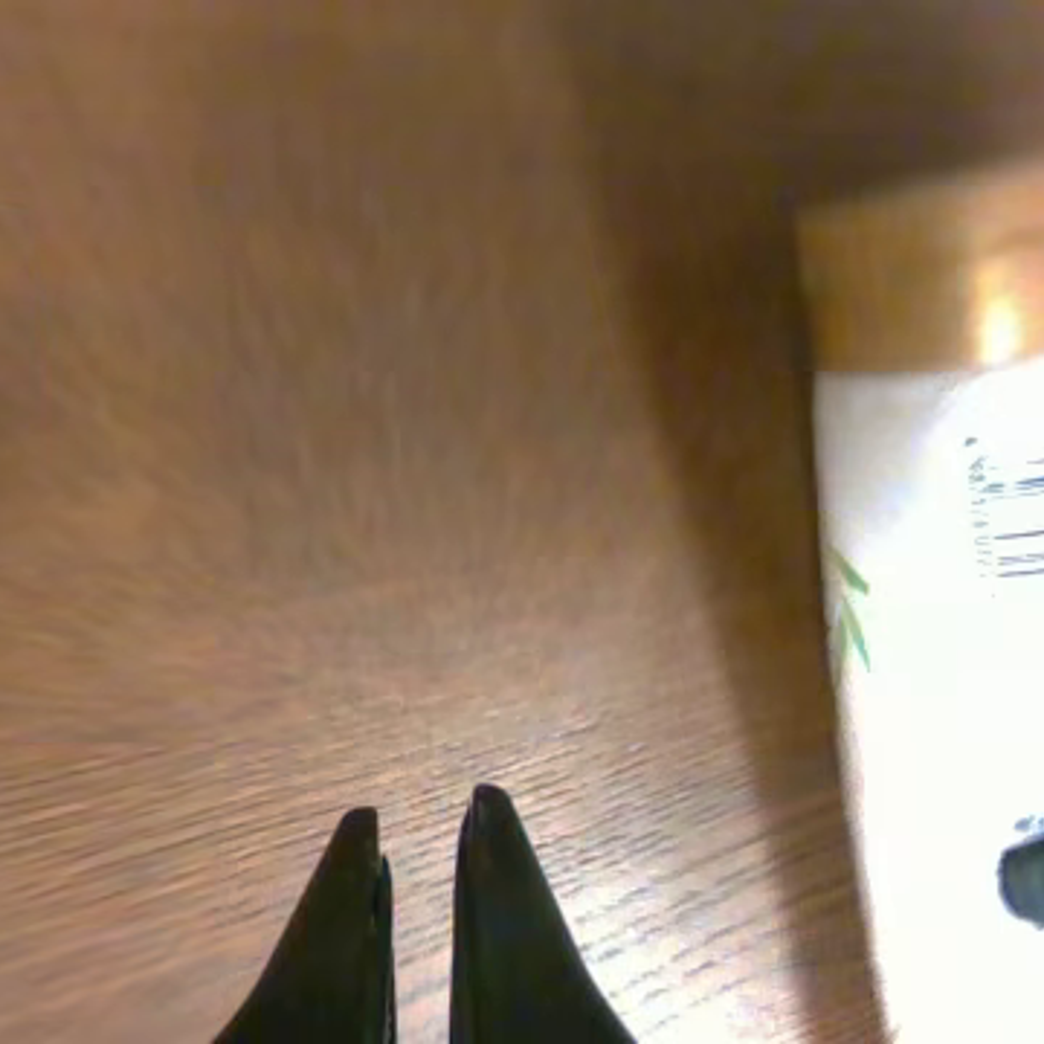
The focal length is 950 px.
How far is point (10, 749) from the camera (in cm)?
13.3
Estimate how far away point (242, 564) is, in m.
0.144
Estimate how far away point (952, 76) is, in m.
0.200
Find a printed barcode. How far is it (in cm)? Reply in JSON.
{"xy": [1016, 482], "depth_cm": 15.4}
